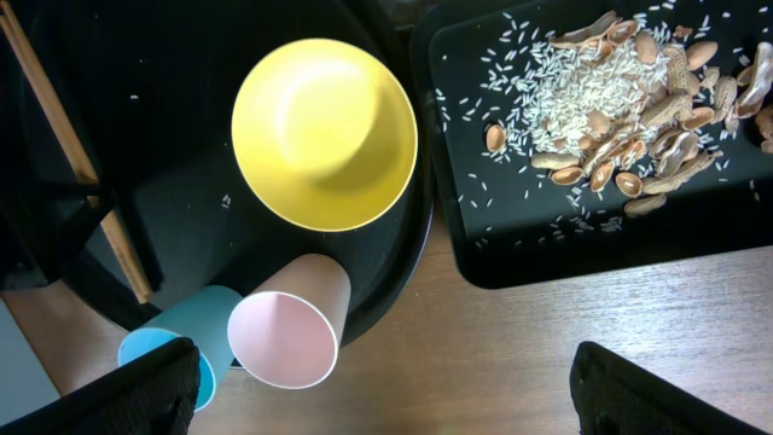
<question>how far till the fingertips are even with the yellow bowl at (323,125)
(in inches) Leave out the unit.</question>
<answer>8.5</answer>
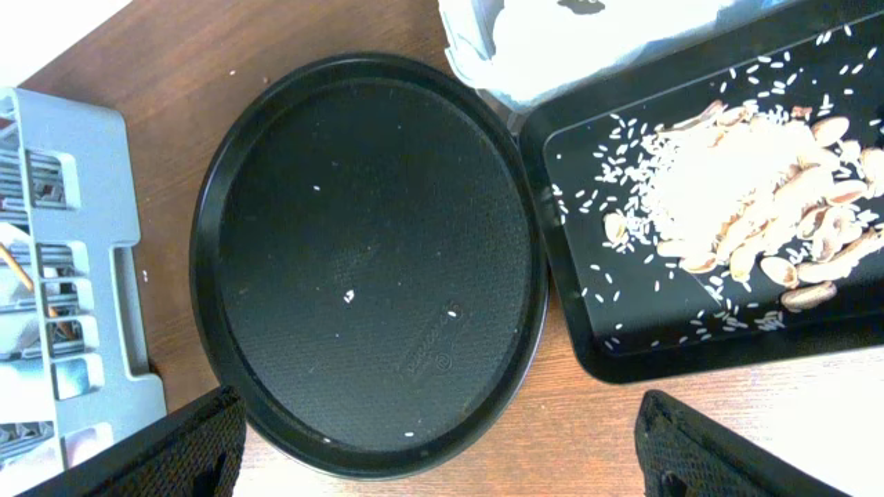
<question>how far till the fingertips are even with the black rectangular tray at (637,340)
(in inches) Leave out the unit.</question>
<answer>7.2</answer>
